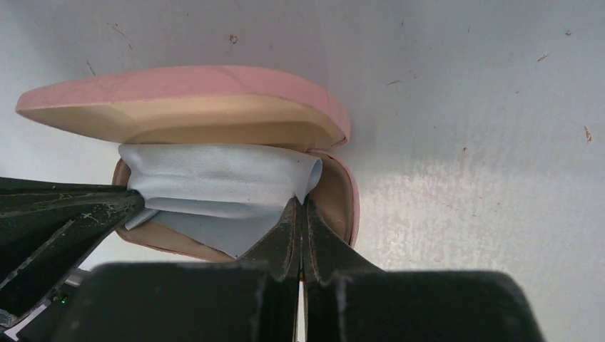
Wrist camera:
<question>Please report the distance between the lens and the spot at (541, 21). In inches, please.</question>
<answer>about 3.8 in</answer>
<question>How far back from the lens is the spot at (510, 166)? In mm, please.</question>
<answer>about 124 mm</answer>
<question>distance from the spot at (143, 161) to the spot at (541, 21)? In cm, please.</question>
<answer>about 19.1 cm</answer>
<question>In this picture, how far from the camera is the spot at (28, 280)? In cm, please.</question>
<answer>about 15.0 cm</answer>
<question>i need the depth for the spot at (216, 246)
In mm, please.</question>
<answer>about 175 mm</answer>
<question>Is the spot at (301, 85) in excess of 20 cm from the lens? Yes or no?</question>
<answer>no</answer>
